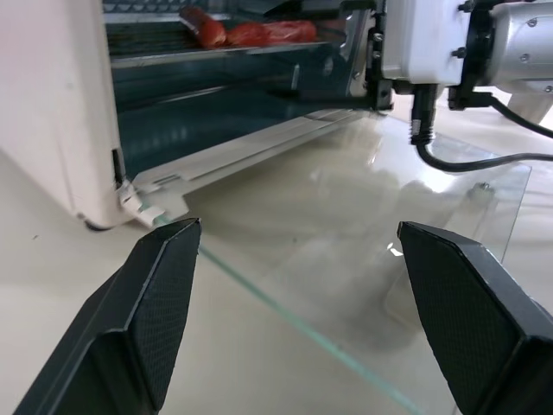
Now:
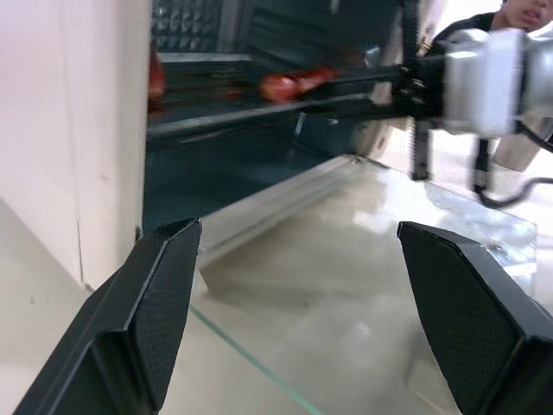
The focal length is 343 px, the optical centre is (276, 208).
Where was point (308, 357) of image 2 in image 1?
[297, 288]
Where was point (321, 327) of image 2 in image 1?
[312, 263]
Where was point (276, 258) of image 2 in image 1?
[270, 203]
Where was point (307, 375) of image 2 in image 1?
[294, 303]
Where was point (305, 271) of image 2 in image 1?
[299, 214]
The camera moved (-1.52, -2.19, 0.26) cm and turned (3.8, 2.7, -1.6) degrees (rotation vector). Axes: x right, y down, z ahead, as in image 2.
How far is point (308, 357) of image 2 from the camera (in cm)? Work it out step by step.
In image 1: (297, 288)
Lens distortion: small
Corrected for the turn = (297, 288) rotated by (-3.8, -2.7, 1.6) degrees = (278, 313)
Shift in y = 313 - 357 = -44 px
Pixels from centre = 313 - 208 = 105 px
Depth = (focal length * move down - pixels from centre * move ahead) / shift = (343 * (-2.19) - 105 * 0.26) / (-44) = (-751.17 - 27.3) / (-44) = -778.47 / (-44) = 17.7 cm
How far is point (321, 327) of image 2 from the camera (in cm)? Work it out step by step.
In image 1: (312, 263)
Lens distortion: small
Corrected for the turn = (312, 263) rotated by (-3.8, -2.7, 1.6) degrees = (294, 287)
Shift in y = 287 - 327 = -40 px
Pixels from centre = 287 - 208 = 79 px
Depth = (focal length * move down - pixels from centre * move ahead) / shift = (343 * (-2.19) - 79 * 0.26) / (-40) = (-751.17 - 20.54) / (-40) = -771.71 / (-40) = 19.3 cm
